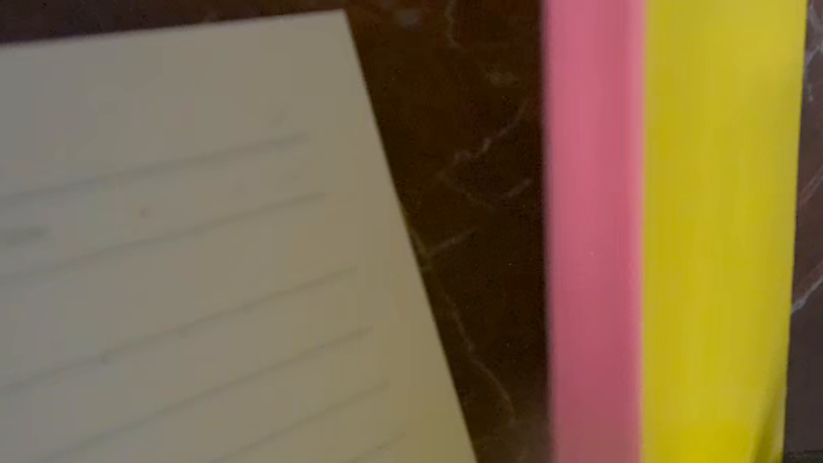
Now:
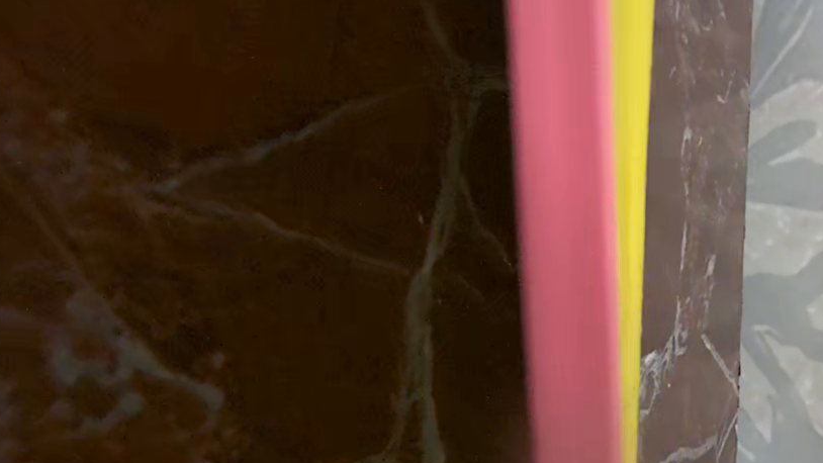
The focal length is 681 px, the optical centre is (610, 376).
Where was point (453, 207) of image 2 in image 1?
out of view
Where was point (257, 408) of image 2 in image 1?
out of view
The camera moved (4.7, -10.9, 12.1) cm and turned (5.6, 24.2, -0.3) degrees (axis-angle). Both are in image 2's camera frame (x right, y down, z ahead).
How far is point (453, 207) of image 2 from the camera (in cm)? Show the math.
In image 1: out of view, so can't triangulate
Depth by eye: about 14.4 cm
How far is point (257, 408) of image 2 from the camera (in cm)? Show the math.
In image 1: out of view, so can't triangulate
Depth by eye: about 10.4 cm
